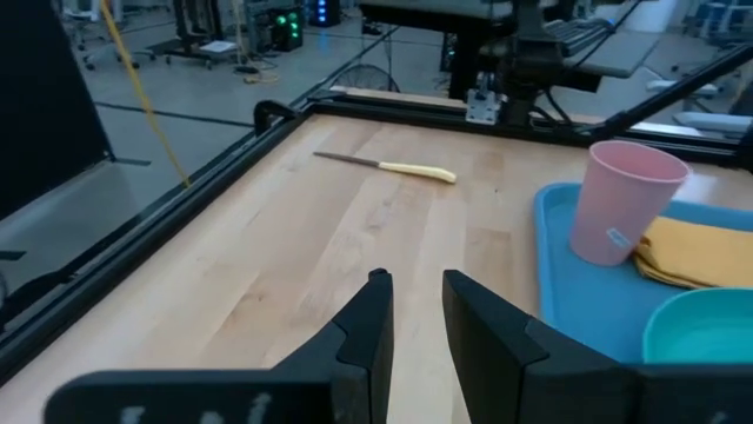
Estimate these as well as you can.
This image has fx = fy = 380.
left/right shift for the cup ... 8.3 inches to the right
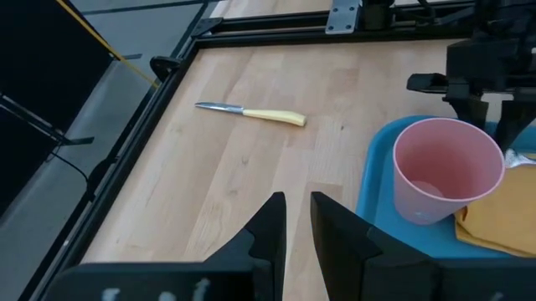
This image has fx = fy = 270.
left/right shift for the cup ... 6.4 inches to the right
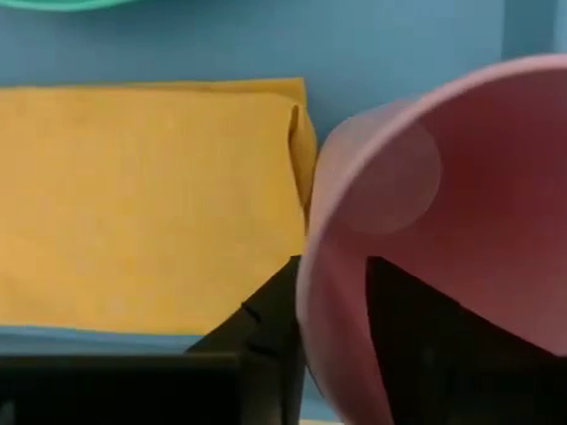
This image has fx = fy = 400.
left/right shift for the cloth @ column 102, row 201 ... 4.0 inches to the left
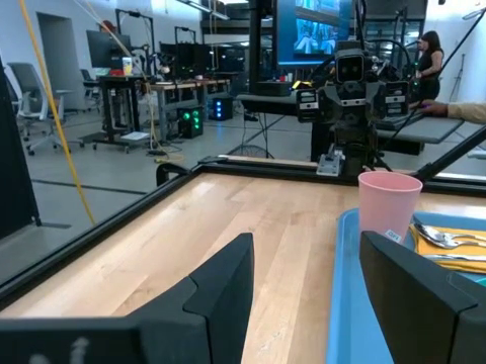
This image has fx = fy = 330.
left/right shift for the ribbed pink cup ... 5.2 inches to the right
